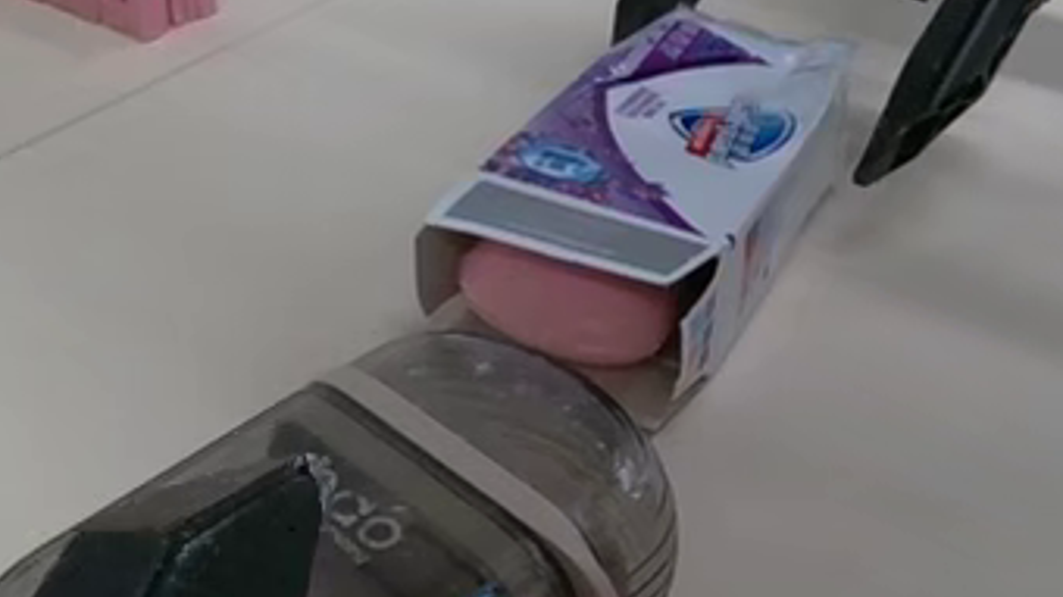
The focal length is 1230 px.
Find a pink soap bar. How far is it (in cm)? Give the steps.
Pixel: (595, 320)
Opposite edges: (460, 283), (668, 339)
Span in pixels = √((668 − 460)² + (339 − 283)²) = 215 px
Real span ≈ 4.7 cm
Depth = focal length × real span / span in pixels = 1230 × 4.7 / 215 = 26.9 cm
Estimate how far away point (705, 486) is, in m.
0.262
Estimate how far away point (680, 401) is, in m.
0.283
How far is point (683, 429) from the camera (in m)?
0.276
